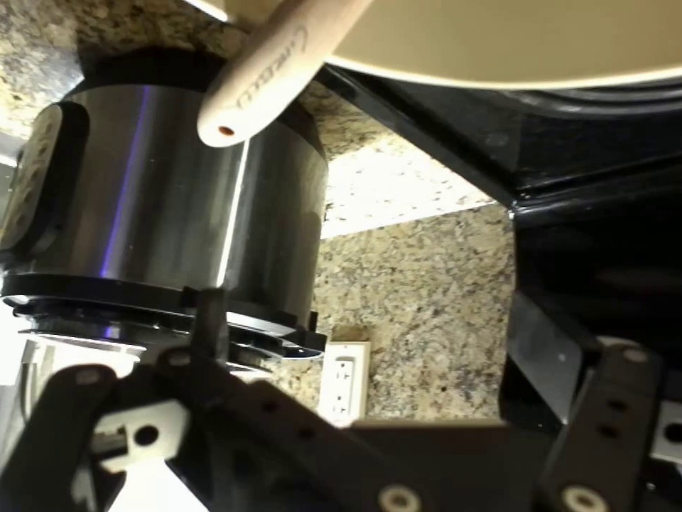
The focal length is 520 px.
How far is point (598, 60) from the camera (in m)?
0.166
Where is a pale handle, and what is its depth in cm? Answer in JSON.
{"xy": [266, 75], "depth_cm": 15.1}
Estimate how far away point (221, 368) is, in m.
0.113
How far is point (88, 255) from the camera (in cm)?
32.0
